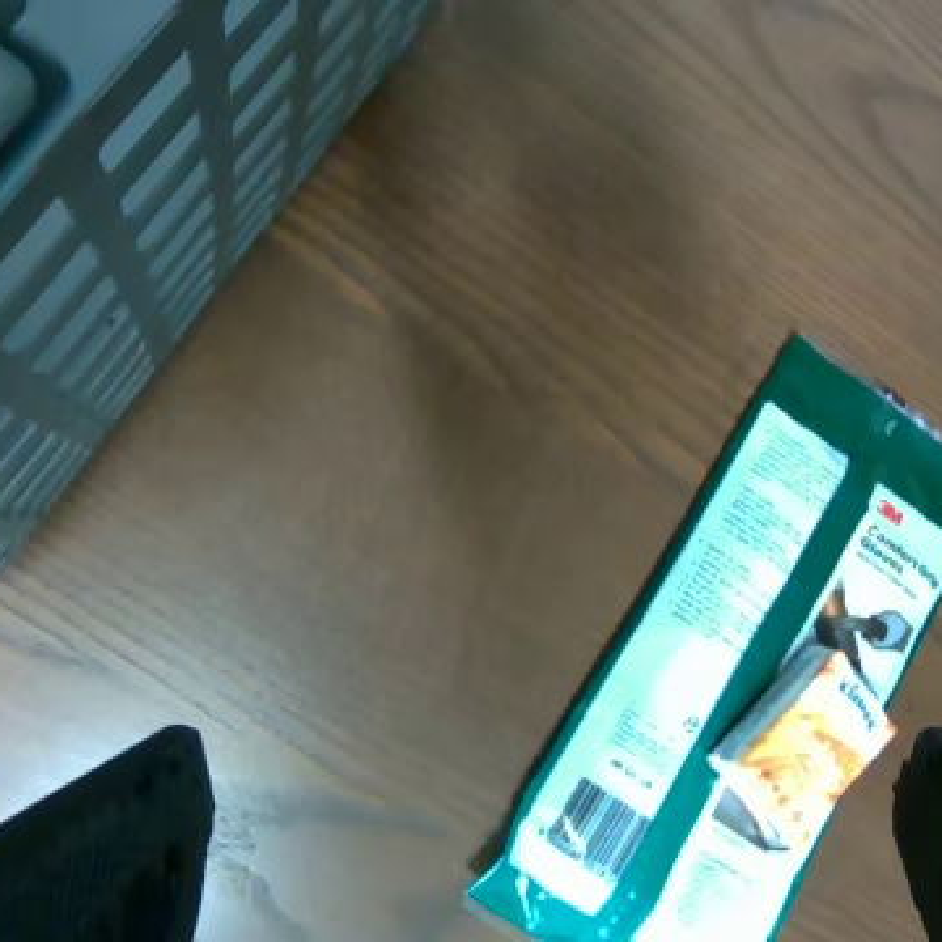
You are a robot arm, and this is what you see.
**Question:** Someone wants to drag the barcode to the package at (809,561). Do they drag it right or left in the picture?
**Answer:** Right

**Question:** Quick check: is the barcode less than 3 inches wide? (Y/N)
**Answer:** Y

**Question:** quick one: in the image, would the barcode go down or up to get to the package?
**Answer:** Up

